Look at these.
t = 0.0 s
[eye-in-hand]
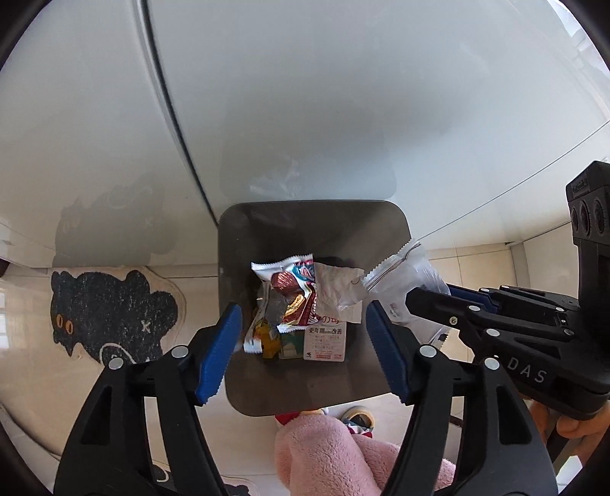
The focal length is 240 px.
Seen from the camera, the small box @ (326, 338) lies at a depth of 12.1 inches.
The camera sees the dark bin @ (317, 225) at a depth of 10.9 inches.
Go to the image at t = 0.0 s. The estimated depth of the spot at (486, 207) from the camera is 11.6 inches.
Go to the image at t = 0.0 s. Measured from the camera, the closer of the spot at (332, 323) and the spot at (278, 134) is the spot at (278, 134).
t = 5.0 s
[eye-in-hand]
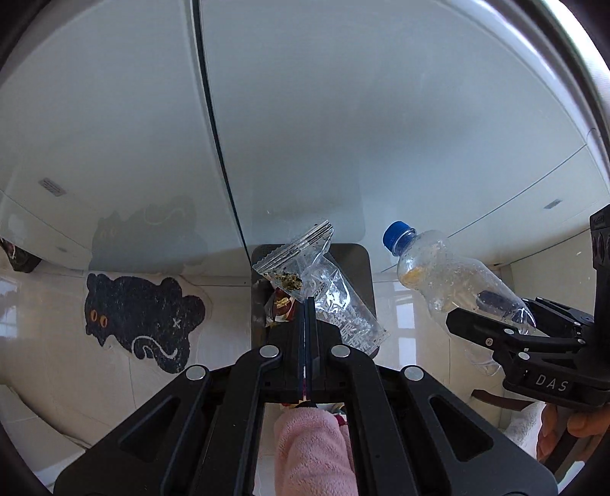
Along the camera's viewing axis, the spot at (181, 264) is 20.5 inches out.
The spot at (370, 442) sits 1.5 inches from the camera.
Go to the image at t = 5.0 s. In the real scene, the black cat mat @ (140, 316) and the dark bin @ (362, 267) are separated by 27.8 inches, point to point.
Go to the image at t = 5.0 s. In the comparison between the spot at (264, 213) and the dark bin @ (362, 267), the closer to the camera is the spot at (264, 213).
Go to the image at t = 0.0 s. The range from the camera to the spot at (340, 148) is 6.0 inches.
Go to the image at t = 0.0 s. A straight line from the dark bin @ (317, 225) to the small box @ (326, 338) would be 6.1 inches long.
